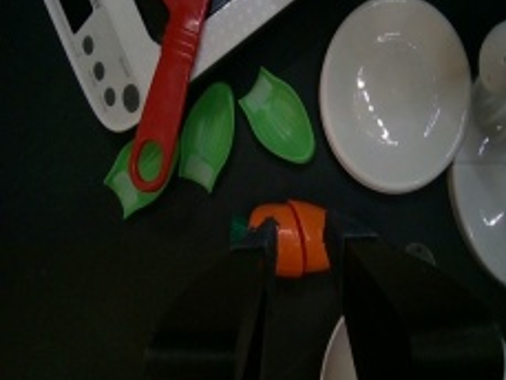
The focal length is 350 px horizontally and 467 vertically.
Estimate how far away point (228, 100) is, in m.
0.242
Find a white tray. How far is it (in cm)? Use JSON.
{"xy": [118, 18], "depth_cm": 22.7}
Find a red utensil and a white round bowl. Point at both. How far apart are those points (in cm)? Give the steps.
Red utensil: at (171, 36), depth: about 21.5 cm
White round bowl: at (398, 89), depth: about 22.8 cm
Offset in the image plane: about 14.7 cm
Depth offset = 22.8 - 21.5 = 1.3 cm
Distance = sqrt(offset in the image plane^2 + depth offset^2) = sqrt(14.7^2 + 1.3^2) = 14.8 cm
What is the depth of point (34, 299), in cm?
25.6
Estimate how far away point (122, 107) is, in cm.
23.3
